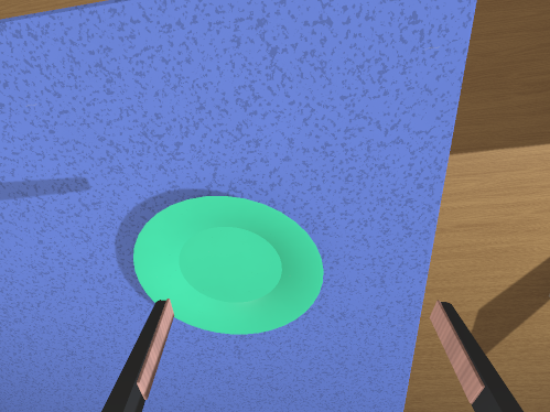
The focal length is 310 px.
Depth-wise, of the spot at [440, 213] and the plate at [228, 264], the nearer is the plate at [228, 264].
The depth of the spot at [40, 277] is 316 mm.
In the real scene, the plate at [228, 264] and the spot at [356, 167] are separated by 145 mm, point to point.
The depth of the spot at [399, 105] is 213 mm.
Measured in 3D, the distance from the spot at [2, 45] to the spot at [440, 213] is 1488 mm.
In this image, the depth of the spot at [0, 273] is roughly 315 mm.
